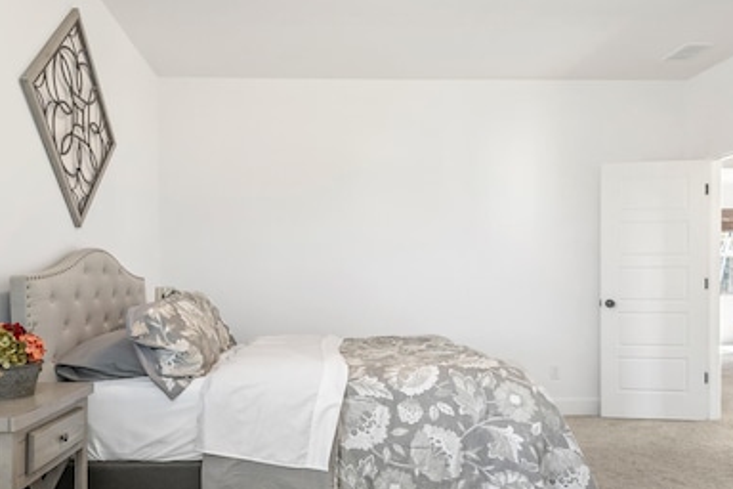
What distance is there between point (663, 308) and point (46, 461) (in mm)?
4517

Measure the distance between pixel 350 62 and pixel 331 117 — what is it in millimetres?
525

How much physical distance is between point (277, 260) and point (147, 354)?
7.91 ft

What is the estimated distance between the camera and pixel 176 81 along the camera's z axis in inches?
187

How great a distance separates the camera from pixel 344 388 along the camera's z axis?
2436 millimetres

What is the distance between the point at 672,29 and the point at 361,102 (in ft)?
7.29

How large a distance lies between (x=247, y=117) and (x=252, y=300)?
1498 mm

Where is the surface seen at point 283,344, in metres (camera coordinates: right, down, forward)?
(-0.47, 0.56, 3.23)

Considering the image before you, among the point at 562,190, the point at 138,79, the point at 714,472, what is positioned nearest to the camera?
the point at 714,472

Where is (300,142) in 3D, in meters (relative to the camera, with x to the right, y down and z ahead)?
(-0.55, -0.83, 4.80)

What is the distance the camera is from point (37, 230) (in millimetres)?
2514

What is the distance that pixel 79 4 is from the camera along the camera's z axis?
120 inches

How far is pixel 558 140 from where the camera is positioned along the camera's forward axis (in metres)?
5.00

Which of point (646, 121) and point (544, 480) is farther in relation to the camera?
point (646, 121)

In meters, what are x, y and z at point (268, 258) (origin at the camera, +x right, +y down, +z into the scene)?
(-0.81, 0.12, 4.74)

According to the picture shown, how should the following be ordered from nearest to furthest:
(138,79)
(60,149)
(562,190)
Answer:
(60,149)
(138,79)
(562,190)

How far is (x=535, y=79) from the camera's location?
16.4 ft

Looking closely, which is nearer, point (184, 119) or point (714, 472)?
point (714, 472)

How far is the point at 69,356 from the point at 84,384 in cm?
41

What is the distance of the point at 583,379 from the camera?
4.92 meters

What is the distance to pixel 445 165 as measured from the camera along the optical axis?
16.1 feet

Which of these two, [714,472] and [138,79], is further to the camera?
[138,79]

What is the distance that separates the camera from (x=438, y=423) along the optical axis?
7.88 feet
